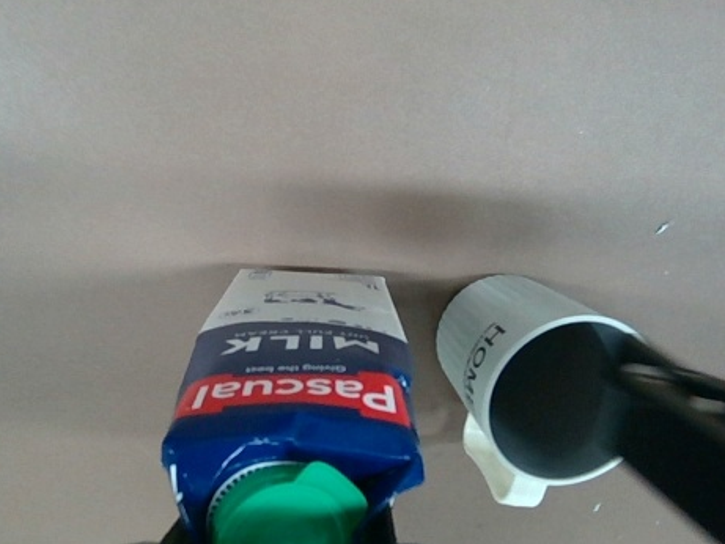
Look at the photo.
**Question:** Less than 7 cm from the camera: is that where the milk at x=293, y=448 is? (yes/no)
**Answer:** No

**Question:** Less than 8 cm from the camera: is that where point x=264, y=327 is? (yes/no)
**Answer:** No

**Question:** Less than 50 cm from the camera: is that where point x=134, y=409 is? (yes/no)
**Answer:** Yes

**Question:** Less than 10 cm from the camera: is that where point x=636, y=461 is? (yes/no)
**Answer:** No

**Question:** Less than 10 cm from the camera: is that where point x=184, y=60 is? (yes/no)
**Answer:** No

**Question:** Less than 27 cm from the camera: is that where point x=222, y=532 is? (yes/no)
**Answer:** Yes

